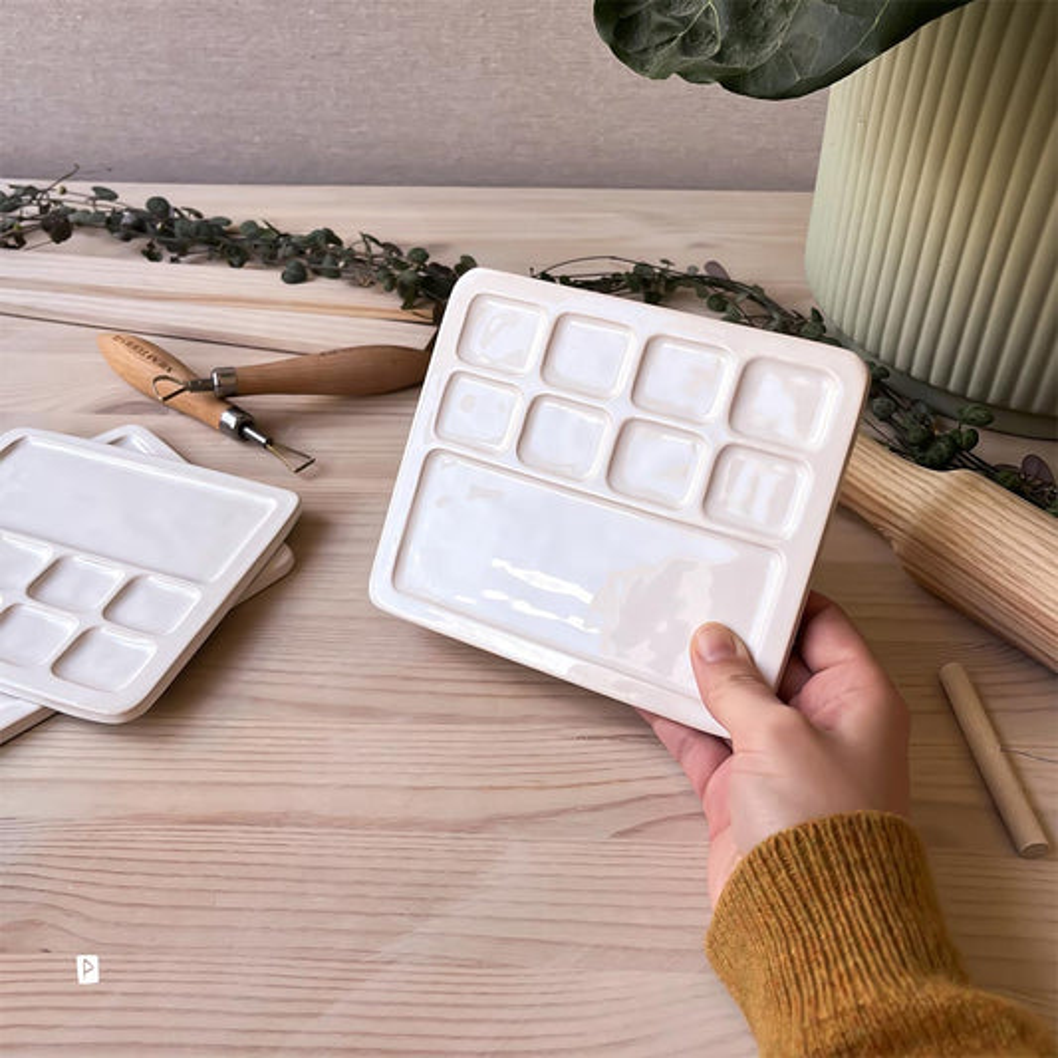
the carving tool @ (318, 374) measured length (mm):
125
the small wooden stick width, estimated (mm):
10
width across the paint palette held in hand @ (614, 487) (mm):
157
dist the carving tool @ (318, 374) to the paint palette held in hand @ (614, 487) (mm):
193
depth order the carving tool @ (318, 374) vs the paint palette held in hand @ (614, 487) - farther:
carving tool
